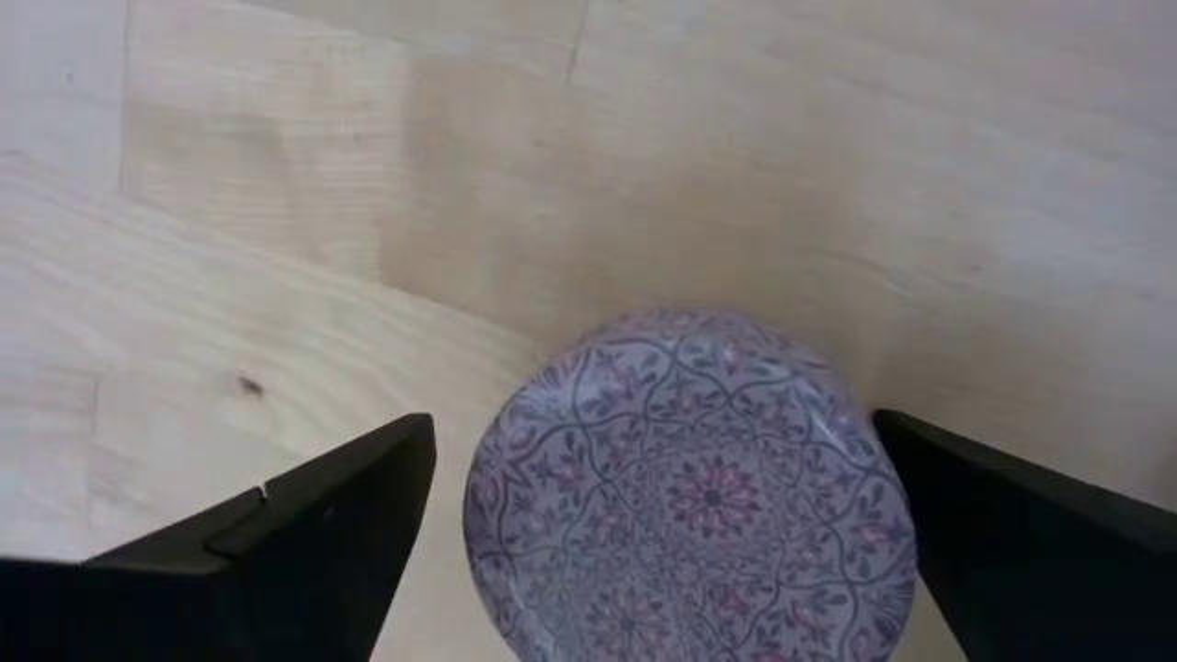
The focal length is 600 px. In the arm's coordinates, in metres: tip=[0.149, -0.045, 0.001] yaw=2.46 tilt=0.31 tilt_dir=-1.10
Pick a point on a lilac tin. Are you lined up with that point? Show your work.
Lilac tin: pixel (690, 486)
Spot straight below the gripper: (648, 435)
Gap right in the image ≈ 0.011 m
Gap up in the image ≈ 0.006 m (as if seen from straight overhead; perspective puts the point's pixel below the landing spot)
Image right, in the arm's axes = (cos(yaw), sin(yaw)) = (cos(2.46), sin(2.46)) = (-0.777, 0.630)
Image up, in the arm's axes = (-sin(yaw), cos(yaw)) = (-0.630, -0.777)
Move = gap right · image right + gap up · image up = 0.011 · (-0.777, 0.630) + 0.006 · (-0.630, -0.777) = (-0.012, 0.002) m
Goal = tip + move = (0.149, -0.045) + (-0.012, 0.002) = (0.137, -0.043) m
Length of the move = √((-0.012)² + 0.002²) = 0.012 m
Lined up (within 0.02 m)? 0.012 < 0.02, so yes
